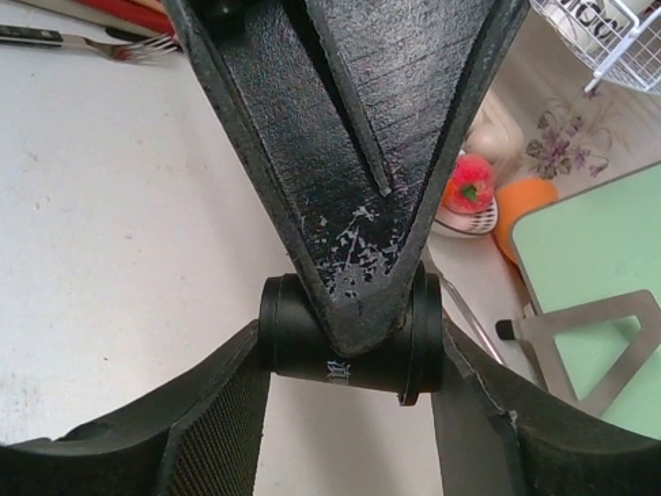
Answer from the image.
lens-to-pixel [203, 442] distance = 8.1 centimetres
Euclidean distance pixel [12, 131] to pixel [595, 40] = 44.6 centimetres
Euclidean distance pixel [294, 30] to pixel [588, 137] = 63.6 centimetres
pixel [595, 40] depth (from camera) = 43.2 centimetres
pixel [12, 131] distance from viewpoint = 37.3 centimetres
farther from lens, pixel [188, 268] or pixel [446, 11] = pixel [188, 268]
